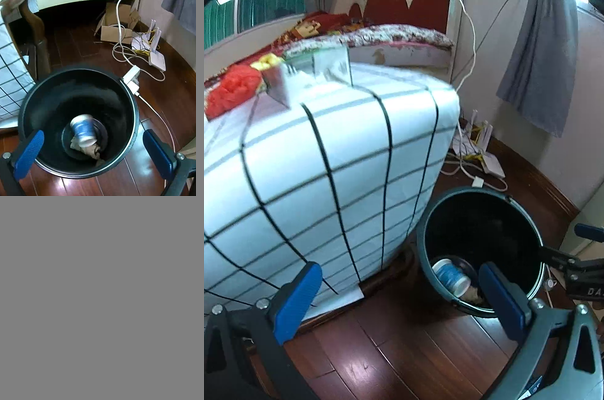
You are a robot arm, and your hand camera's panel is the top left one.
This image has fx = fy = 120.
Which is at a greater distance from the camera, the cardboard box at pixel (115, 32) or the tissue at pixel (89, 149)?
The cardboard box.
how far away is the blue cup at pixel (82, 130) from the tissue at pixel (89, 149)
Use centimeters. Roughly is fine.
6 centimeters.
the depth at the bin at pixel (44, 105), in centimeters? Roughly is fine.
30 centimeters.
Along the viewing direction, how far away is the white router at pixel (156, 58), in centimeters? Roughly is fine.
61 centimeters.
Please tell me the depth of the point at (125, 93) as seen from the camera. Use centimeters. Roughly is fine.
25 centimeters.
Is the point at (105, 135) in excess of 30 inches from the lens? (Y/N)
N.
